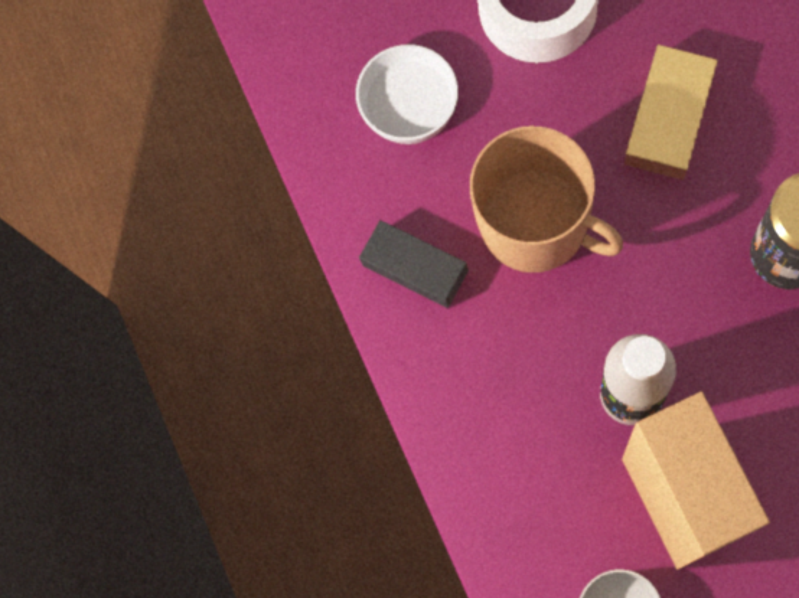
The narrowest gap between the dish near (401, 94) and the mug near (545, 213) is 6 cm.
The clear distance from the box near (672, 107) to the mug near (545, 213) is 5 cm.
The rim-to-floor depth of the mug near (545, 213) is 9 cm.
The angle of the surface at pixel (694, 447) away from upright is 90 degrees.
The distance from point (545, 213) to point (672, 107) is 14 cm.
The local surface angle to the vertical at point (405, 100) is 90 degrees.
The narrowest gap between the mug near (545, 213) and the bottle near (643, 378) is 8 cm.
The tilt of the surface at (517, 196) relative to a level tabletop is 0 degrees.
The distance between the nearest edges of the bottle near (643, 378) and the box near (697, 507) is 2 cm.
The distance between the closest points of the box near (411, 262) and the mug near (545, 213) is 2 cm.
